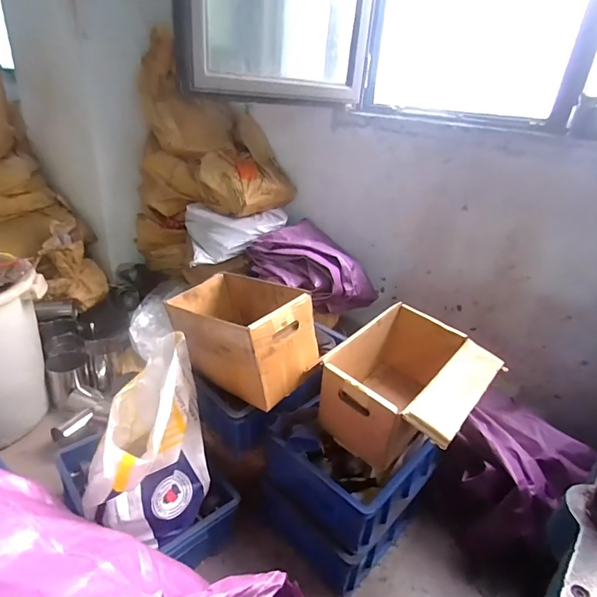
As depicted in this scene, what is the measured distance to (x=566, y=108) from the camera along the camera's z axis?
3.338ft

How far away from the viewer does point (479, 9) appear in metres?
1.273

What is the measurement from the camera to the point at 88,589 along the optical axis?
0.500 m

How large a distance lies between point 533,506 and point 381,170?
3.350 ft

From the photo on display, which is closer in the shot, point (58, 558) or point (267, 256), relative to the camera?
point (58, 558)

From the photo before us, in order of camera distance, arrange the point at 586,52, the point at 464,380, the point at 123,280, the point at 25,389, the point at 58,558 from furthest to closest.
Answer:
1. the point at 123,280
2. the point at 25,389
3. the point at 586,52
4. the point at 464,380
5. the point at 58,558

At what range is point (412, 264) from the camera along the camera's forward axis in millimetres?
1370

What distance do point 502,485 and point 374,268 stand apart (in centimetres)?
78.6

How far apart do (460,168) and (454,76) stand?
44.4 cm

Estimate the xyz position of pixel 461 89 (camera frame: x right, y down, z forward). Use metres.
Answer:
(0.554, -0.710, 1.387)

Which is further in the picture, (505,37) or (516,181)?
(505,37)

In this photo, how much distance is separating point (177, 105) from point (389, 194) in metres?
0.855

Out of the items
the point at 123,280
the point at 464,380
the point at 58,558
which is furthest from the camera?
the point at 123,280

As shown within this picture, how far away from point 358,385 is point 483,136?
31.23 inches

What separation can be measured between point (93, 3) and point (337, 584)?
1851 millimetres

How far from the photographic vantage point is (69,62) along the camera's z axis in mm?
1495

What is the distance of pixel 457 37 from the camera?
4.426 feet

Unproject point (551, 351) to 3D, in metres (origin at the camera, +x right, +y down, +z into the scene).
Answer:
(0.717, 0.151, 1.158)

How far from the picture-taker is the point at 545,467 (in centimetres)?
91.4

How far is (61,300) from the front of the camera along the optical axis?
1525 mm

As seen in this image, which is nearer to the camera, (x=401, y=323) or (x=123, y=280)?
(x=401, y=323)

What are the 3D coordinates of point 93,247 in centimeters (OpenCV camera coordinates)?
(-88.9, -22.2, 177.1)

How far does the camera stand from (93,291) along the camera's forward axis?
63.67 inches
